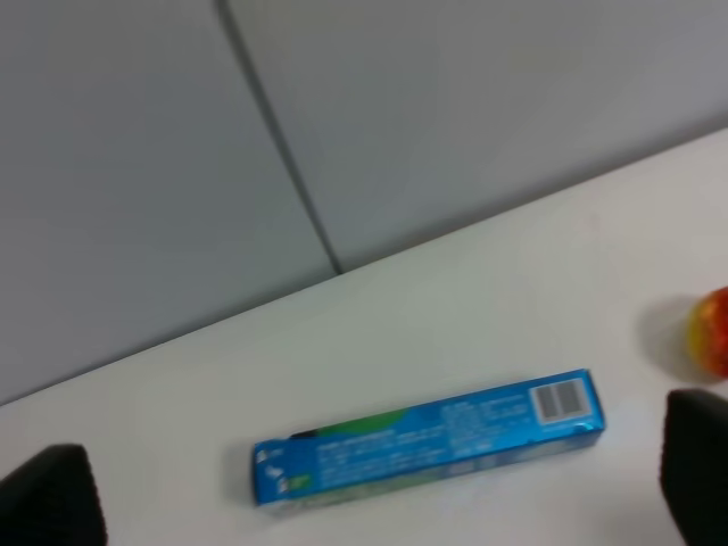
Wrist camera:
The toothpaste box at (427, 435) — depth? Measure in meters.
The depth is 0.453 meters.

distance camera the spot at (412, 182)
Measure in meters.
0.506 meters, roughly.

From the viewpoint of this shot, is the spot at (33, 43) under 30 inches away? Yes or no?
Yes.

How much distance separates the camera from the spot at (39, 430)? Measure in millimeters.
The camera is 552 millimeters from the spot at (39, 430).

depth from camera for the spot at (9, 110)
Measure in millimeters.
It's roughly 342 millimeters from the lens.

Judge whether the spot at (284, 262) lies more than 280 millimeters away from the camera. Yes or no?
Yes.

